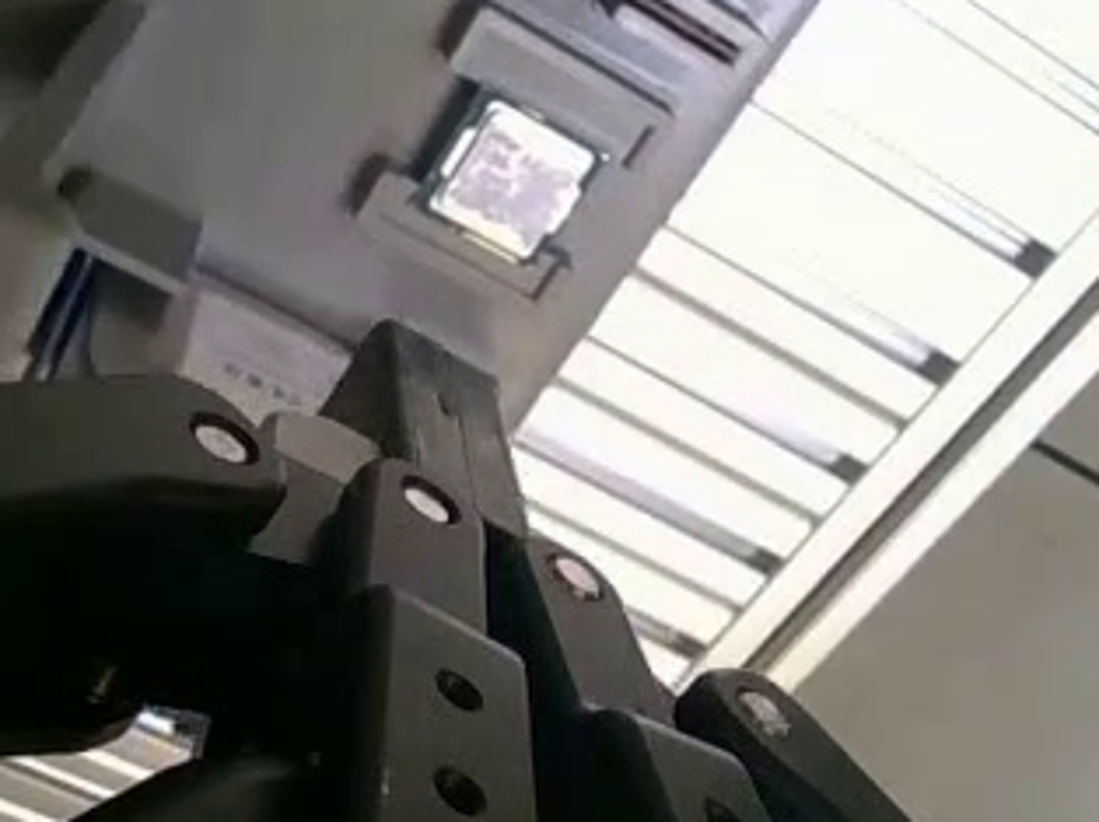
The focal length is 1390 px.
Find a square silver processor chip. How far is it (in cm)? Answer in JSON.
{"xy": [505, 183], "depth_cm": 34.7}
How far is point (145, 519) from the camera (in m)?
0.101
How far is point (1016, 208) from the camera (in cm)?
36.9
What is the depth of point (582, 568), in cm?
12.6
